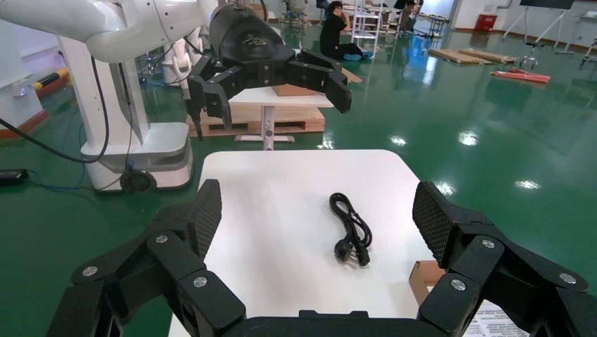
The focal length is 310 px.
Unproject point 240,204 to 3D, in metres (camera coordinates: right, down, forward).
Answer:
(-0.139, 0.087, 0.743)

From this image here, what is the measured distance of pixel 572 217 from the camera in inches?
73.74

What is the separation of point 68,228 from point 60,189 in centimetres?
45.3

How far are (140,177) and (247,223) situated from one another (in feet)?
4.85

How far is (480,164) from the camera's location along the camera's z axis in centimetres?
239.0

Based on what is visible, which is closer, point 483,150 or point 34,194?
point 34,194

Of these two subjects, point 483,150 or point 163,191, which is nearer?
point 163,191

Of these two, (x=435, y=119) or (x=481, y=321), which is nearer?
(x=481, y=321)

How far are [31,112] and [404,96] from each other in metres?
3.79

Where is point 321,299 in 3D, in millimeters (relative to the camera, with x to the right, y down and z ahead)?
(39, 226, 526)

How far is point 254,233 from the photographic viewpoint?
66.0 centimetres

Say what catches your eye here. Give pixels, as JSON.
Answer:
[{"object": "coiled power cord", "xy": [352, 229]}]

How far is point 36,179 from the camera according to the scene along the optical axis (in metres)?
2.07

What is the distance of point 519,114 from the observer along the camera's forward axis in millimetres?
3195

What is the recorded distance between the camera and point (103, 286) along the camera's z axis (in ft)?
0.27

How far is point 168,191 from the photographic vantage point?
1.96 meters

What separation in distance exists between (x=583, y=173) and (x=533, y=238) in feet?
3.39

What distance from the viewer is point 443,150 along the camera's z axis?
2576mm
